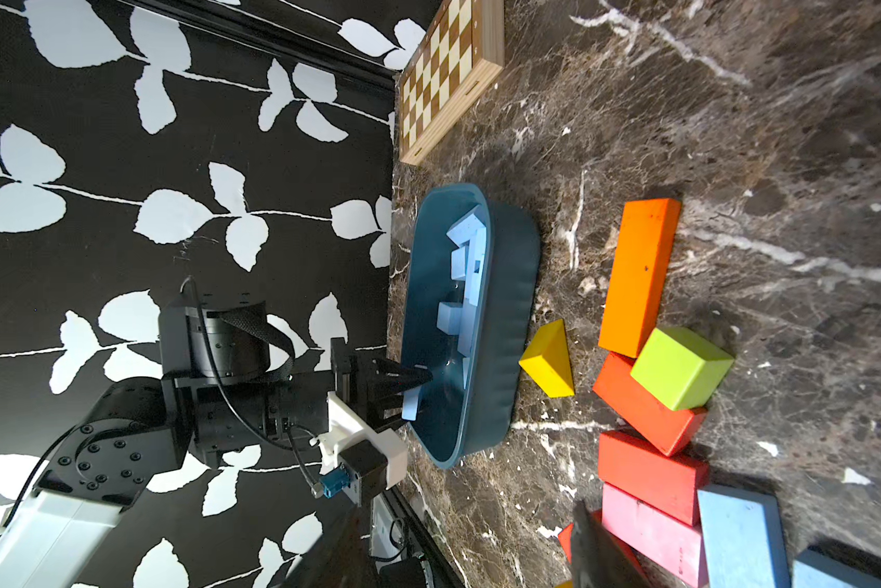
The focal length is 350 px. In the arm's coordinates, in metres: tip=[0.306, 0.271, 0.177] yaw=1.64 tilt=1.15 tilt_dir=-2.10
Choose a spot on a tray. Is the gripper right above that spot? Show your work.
Tray: at (507, 303)
Spot straight below the gripper: (757, 446)
Error right in the image ≈ -0.151 m
Error up in the image ≈ 0.080 m
Image right, in the arm's axes = (cos(yaw), sin(yaw)) = (cos(1.64), sin(1.64)) = (-0.069, 0.998)
Image up, in the arm's axes = (-sin(yaw), cos(yaw)) = (-0.998, -0.069)
Move = error right × image right + error up × image up = -0.151 × (-0.069, 0.998) + 0.080 × (-0.998, -0.069) = (-0.069, -0.156) m
Target = tip + move = (0.306, 0.271) + (-0.069, -0.156) = (0.237, 0.115) m
Length of the move = √((-0.069)² + (-0.156)²) = 0.171 m
Lined up (within 0.02 m)? 0.171 ≥ 0.02, so no
